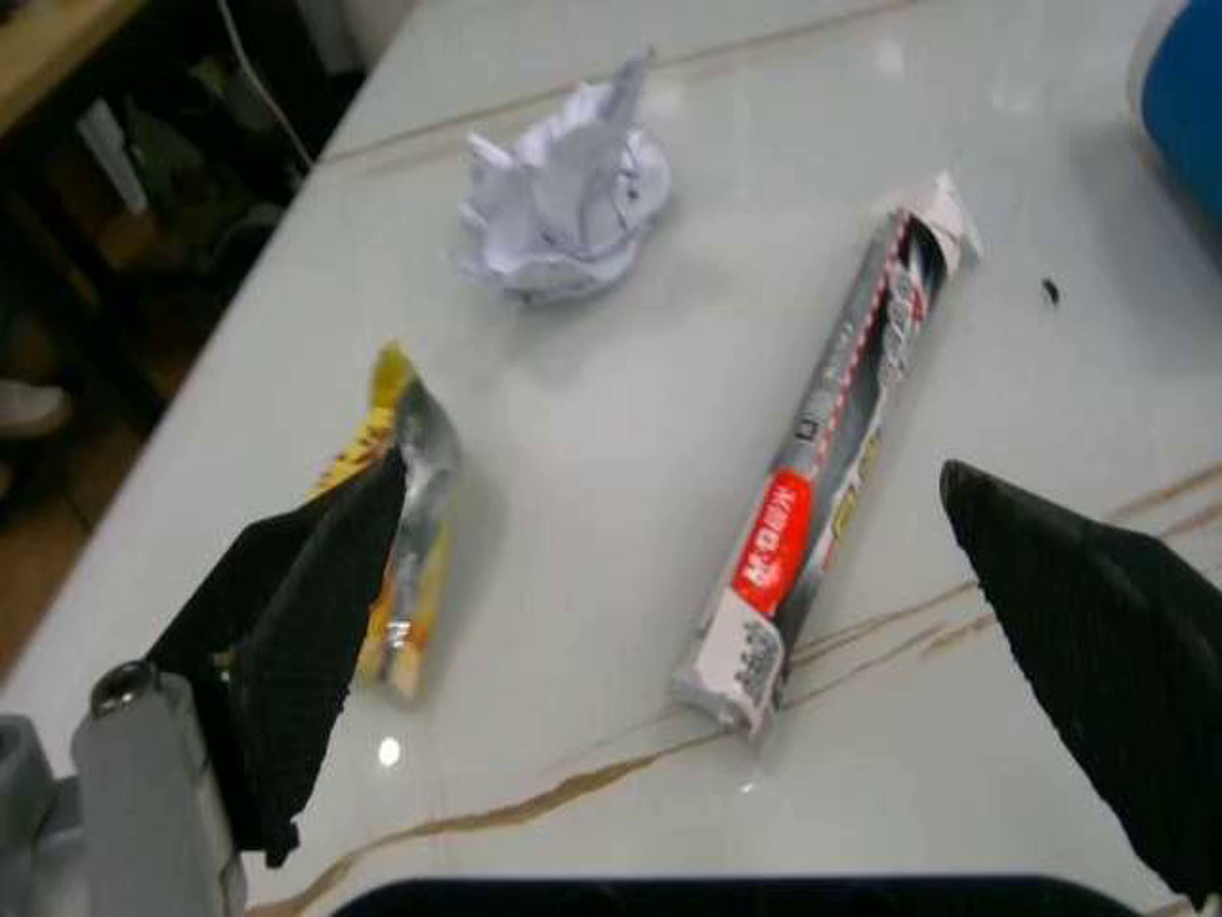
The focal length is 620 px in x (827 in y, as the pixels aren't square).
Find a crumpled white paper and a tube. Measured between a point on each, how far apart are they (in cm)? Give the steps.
Crumpled white paper: at (566, 182), depth ≈ 29.0 cm
Tube: at (825, 488), depth ≈ 20.8 cm
Difference across the image ≈ 14.0 cm
Depth difference = 29.0 − 20.8 = 8.2 cm
Total distance = √(difference across the image² + depth difference²) = √(14.0² + 8.2²) = 16.2 cm
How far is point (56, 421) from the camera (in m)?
1.58
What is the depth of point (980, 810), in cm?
17.4
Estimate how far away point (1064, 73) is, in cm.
33.3
